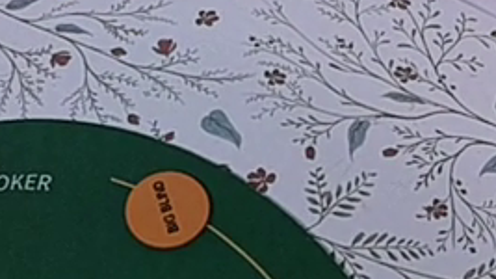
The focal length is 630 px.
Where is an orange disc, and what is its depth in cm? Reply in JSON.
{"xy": [169, 201], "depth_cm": 35.9}
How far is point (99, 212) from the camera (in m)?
0.356
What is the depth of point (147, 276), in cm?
34.1
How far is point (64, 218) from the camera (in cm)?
35.3
